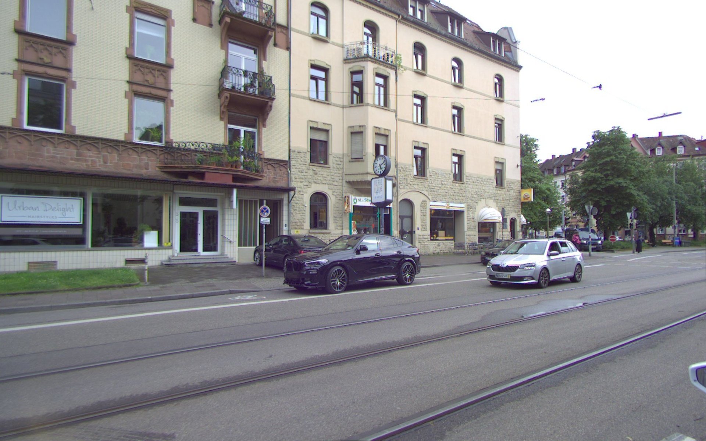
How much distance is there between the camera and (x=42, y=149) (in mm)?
13598

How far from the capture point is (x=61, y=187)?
14.9 m

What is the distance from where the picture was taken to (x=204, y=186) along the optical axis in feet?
55.0

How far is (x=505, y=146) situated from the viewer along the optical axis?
30072mm

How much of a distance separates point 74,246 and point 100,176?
9.14ft

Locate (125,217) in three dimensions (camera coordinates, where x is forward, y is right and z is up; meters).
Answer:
(19.73, -12.53, 0.28)

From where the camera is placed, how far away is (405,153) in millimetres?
23778

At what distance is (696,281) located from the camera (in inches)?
438

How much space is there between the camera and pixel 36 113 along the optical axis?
17759mm

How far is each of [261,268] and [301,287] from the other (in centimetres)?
406

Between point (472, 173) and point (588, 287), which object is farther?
point (472, 173)

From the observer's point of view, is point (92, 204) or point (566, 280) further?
point (92, 204)

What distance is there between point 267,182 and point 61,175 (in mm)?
7903

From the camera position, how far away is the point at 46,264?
13.6 meters

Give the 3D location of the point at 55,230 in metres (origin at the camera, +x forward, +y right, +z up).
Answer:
(13.71, -11.38, -0.27)

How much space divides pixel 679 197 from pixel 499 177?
3598cm

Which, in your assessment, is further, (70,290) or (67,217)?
(67,217)

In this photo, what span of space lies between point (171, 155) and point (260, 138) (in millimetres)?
4249

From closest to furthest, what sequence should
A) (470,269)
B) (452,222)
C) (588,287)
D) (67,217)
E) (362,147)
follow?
(588,287) < (67,217) < (470,269) < (362,147) < (452,222)

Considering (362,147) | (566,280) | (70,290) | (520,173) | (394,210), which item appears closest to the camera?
(70,290)

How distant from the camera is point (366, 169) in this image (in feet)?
67.6

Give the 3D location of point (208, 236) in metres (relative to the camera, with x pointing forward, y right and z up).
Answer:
(20.35, -8.29, -0.71)

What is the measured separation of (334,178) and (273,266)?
7.25 metres
